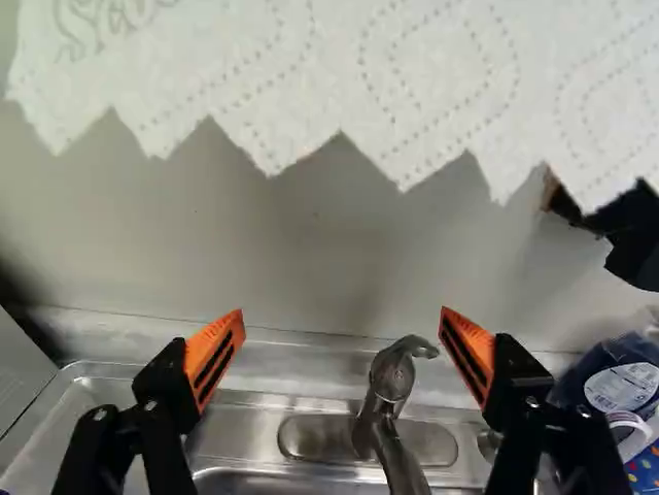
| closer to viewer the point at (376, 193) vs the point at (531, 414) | The point at (531, 414). |
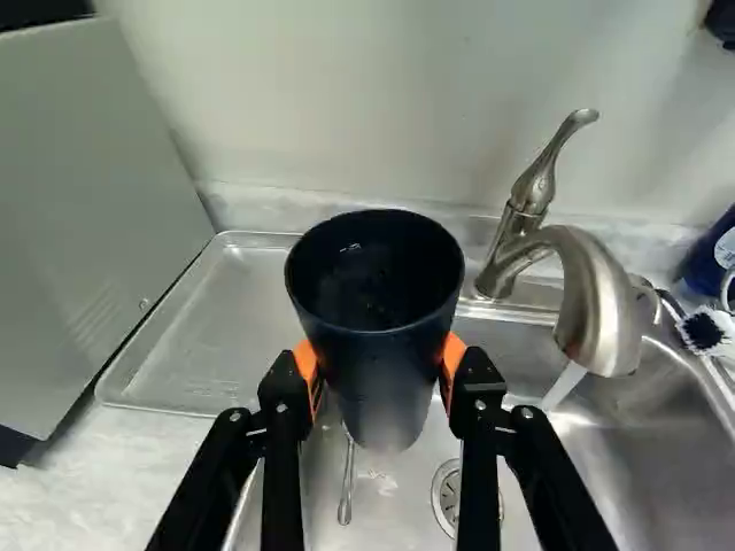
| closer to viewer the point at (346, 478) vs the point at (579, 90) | The point at (579, 90). |
